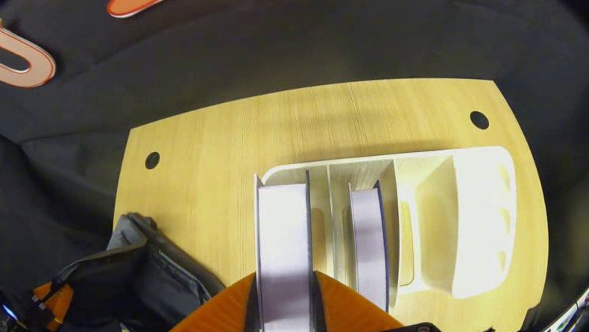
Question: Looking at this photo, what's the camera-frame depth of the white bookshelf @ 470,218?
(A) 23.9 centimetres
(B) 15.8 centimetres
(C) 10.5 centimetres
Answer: A

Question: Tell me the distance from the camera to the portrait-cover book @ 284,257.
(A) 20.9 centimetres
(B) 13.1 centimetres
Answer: B

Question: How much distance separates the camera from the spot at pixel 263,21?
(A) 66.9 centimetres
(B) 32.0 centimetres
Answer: B

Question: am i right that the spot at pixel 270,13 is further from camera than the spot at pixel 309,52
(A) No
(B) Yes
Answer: A

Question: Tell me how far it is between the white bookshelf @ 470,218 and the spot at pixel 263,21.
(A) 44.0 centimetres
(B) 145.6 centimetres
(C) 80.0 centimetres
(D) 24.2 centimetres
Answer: A

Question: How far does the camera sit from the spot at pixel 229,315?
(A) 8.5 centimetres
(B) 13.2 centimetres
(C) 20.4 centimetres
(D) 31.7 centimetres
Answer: A

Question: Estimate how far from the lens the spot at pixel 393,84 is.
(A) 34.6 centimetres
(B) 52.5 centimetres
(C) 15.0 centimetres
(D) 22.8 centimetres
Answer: B

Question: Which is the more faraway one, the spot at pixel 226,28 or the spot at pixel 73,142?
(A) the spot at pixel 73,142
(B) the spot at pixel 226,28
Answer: A

